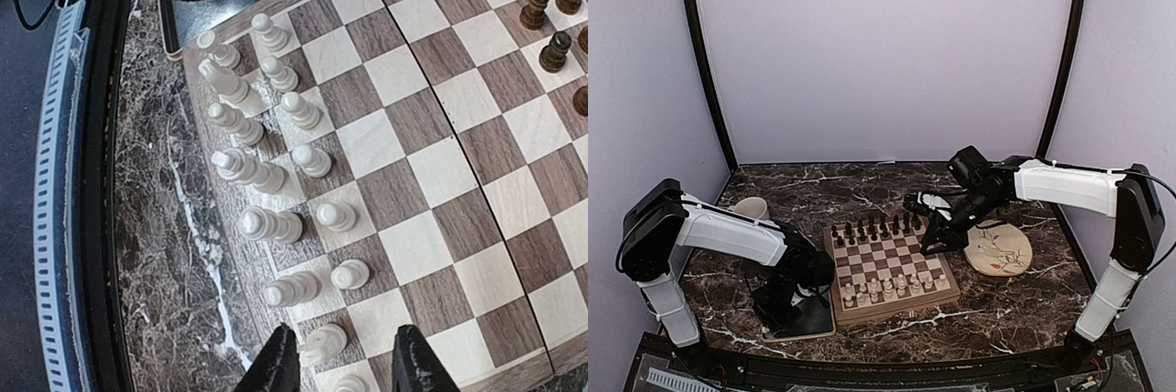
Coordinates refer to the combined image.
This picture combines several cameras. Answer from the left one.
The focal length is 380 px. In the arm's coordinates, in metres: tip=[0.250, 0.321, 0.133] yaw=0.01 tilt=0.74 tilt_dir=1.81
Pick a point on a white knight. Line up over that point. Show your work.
White knight: at (325, 340)
Where the gripper would land: (384, 299)
Error right in the picture ~ -0.025 m
Error up in the picture ~ -0.017 m
Picture right, in the arm's axes = (cos(yaw), sin(yaw)) = (cos(0.01), sin(0.01)) = (1.000, 0.010)
Picture up, in the arm's axes = (-sin(yaw), cos(yaw)) = (-0.010, 1.000)
Move = error right * picture right + error up * picture up = -0.025 * (1.000, 0.010) + (-0.017) * (-0.010, 1.000) = (-0.025, -0.017) m
Target = tip + move = (0.250, 0.321) + (-0.025, -0.017) = (0.225, 0.304) m
Distance to move = sqrt((-0.025)**2 + (-0.017)**2) = 0.030 m
Lined up to begin with (within 0.02 m)? 0.030 >= 0.02, so no
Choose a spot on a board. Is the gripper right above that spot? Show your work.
Board: at (444, 170)
Where the gripper would land: (384, 299)
Error right in the picture ~ 0.032 m
Error up in the picture ~ 0.066 m
Picture right, in the arm's axes = (cos(yaw), sin(yaw)) = (cos(0.01), sin(0.01)) = (1.000, 0.010)
Picture up, in the arm's axes = (-sin(yaw), cos(yaw)) = (-0.010, 1.000)
Move = error right * picture right + error up * picture up = 0.032 * (1.000, 0.010) + 0.066 * (-0.010, 1.000) = (0.031, 0.066) m
Target = tip + move = (0.250, 0.321) + (0.031, 0.066) = (0.281, 0.387) m
Distance to move = sqrt(0.031**2 + 0.066**2) = 0.073 m
Lined up (within 0.02 m)? 0.073 >= 0.02, so no
